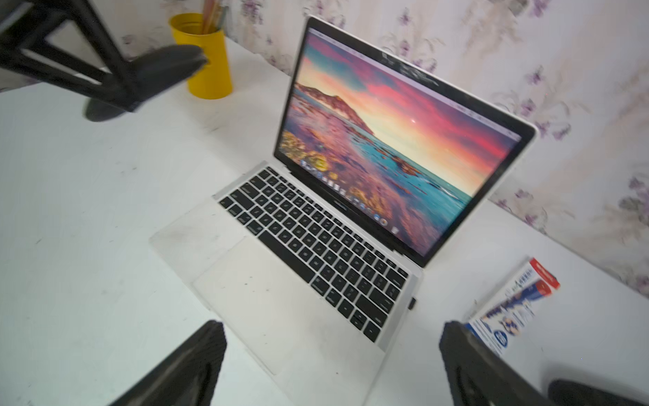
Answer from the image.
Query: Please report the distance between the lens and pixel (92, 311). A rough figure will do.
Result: The range from the camera to pixel (92, 311) is 256 millimeters.
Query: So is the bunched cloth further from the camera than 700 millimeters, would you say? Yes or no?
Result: I don't see any bunched cloth in this image.
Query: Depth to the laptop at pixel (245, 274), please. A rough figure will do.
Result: The camera sees the laptop at pixel (245, 274) at a depth of 294 millimeters.
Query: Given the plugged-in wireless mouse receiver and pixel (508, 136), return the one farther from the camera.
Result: In terms of distance to the camera, between the plugged-in wireless mouse receiver and pixel (508, 136) the larger belongs to the plugged-in wireless mouse receiver.
